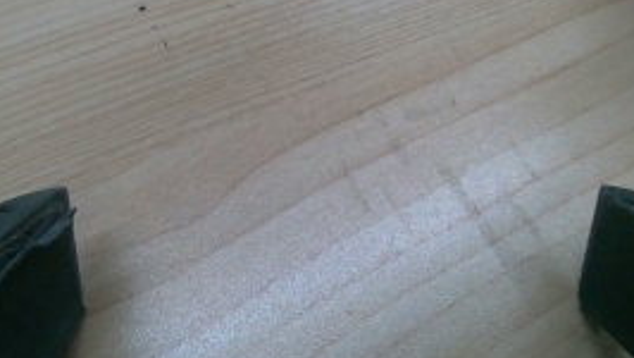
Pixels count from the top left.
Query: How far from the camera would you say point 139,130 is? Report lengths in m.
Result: 0.111 m
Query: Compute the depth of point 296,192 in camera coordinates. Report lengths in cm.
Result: 10.7 cm
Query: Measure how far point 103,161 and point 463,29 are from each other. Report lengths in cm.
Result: 9.0 cm
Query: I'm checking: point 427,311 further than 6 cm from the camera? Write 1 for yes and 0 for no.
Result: 1
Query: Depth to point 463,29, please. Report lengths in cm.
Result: 12.8 cm
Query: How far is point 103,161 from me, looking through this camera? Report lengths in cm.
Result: 10.7 cm
